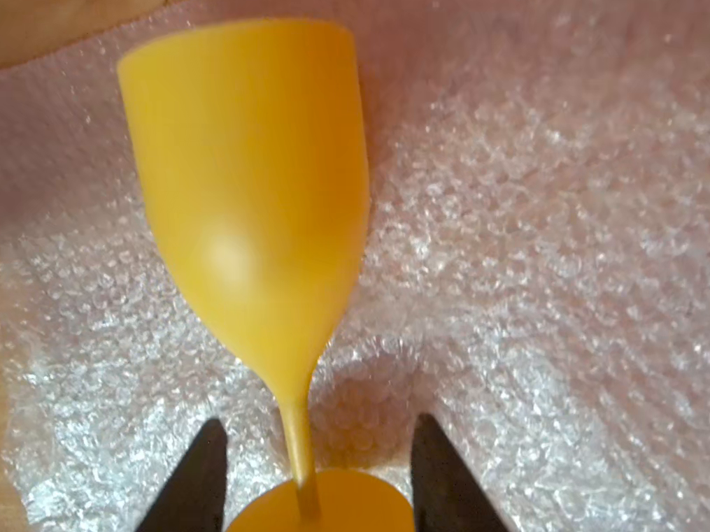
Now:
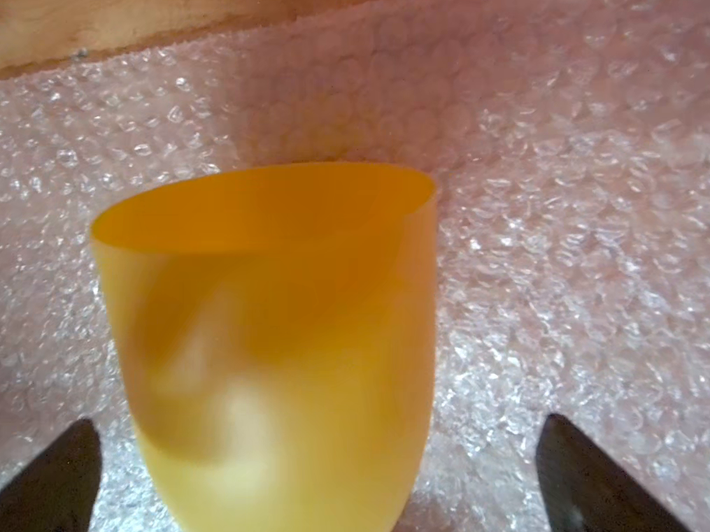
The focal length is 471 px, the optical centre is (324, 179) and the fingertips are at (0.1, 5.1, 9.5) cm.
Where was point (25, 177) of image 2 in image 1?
[80, 118]
